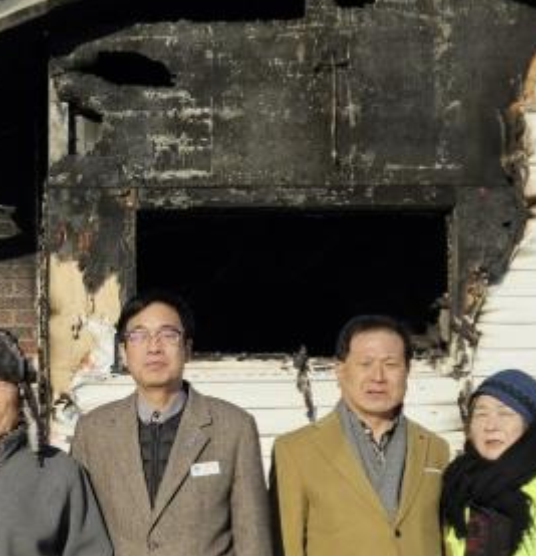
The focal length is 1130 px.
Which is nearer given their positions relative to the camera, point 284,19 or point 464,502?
point 464,502

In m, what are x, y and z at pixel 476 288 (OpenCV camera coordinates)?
(1.03, 0.06, 5.77)

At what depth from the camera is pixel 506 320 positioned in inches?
227

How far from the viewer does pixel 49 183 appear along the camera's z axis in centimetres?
558

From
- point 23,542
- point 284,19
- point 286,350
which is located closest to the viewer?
point 23,542

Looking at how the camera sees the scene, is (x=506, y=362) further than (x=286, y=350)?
No

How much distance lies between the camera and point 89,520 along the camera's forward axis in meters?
3.56

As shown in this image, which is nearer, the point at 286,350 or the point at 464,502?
the point at 464,502

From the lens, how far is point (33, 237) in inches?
271

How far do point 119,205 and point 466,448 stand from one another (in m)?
2.44

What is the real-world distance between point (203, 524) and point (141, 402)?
48cm

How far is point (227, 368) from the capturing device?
18.6 ft

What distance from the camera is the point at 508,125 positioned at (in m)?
5.90

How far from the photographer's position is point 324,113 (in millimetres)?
5854

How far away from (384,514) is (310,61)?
287 cm

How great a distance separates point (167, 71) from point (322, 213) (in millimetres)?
1065

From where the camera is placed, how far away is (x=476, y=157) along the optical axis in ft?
19.3

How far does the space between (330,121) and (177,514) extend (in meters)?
2.81

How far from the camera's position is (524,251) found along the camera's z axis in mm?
5822

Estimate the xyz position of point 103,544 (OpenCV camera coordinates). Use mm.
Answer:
(-528, 859, 3544)

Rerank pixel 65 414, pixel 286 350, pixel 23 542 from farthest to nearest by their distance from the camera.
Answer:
1. pixel 286 350
2. pixel 65 414
3. pixel 23 542

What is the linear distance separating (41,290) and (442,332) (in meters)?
2.21

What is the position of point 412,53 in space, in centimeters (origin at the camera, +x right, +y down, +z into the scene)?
(72, -112, 595)
